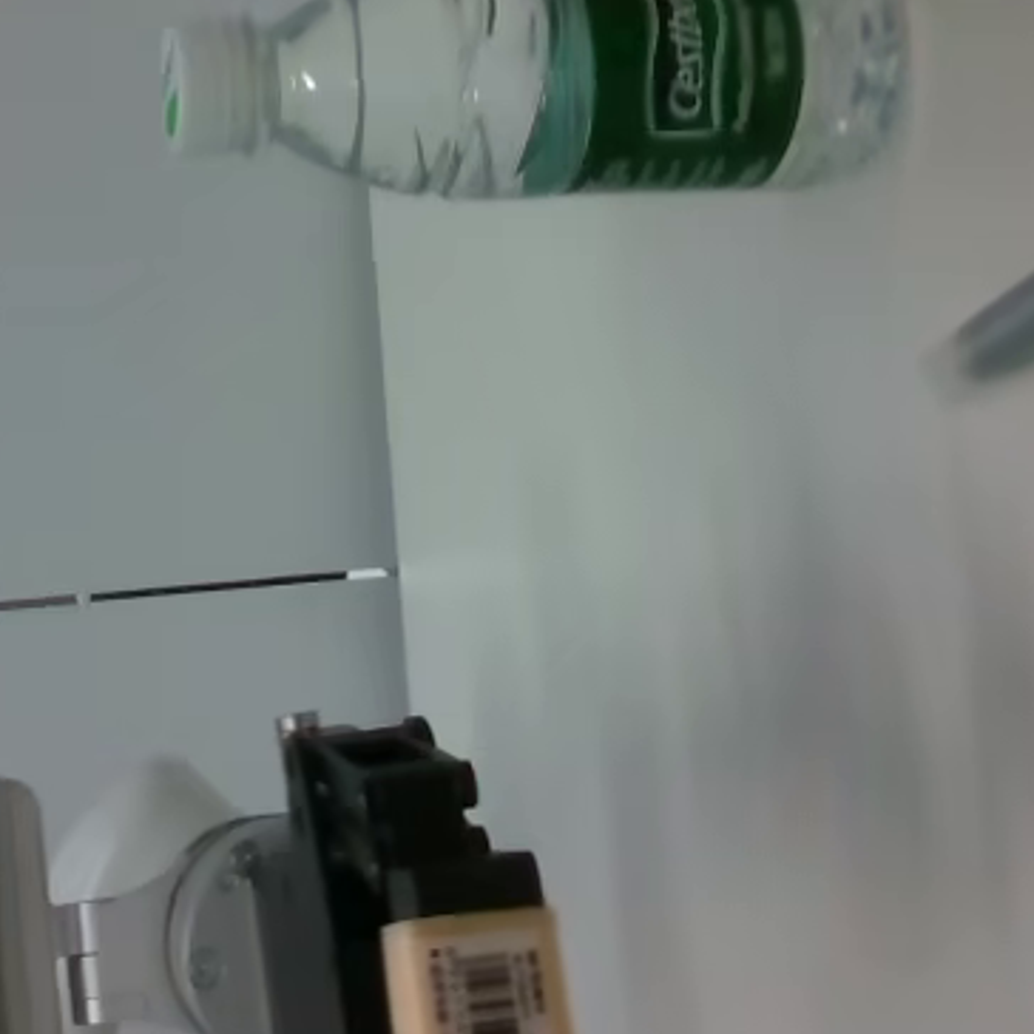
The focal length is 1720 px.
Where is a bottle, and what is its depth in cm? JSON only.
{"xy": [484, 72], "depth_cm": 39.9}
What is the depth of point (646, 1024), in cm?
61.9
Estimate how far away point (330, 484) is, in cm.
92.4
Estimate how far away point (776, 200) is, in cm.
48.8
